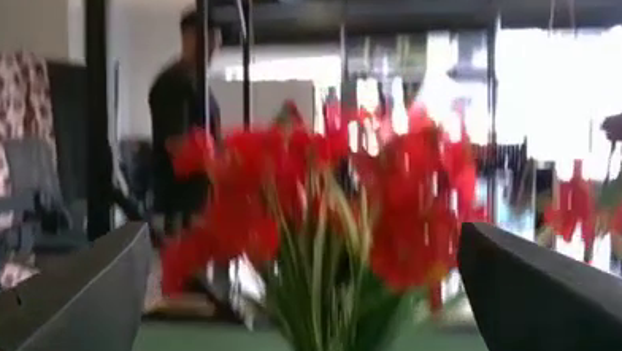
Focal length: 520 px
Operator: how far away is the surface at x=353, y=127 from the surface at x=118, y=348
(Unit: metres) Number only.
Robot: 0.225
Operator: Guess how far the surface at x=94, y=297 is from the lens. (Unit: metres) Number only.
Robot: 0.075
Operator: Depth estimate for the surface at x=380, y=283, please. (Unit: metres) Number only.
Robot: 0.305
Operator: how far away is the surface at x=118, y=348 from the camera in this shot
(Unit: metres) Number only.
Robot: 0.086
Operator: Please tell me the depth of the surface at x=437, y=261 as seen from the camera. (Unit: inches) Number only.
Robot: 10.6
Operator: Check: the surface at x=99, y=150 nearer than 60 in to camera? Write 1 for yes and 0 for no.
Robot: 1
